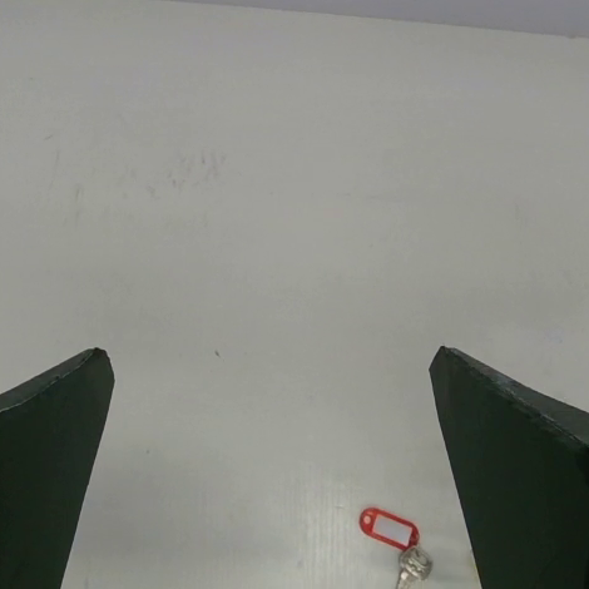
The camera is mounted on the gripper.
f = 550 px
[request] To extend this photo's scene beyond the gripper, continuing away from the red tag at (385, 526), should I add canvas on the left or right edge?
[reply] Left.
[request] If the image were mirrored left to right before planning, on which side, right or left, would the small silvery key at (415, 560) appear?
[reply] Left.
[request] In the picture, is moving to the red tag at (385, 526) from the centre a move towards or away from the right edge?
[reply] Towards.
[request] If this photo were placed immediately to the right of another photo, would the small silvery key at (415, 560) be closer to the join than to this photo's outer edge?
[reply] No.
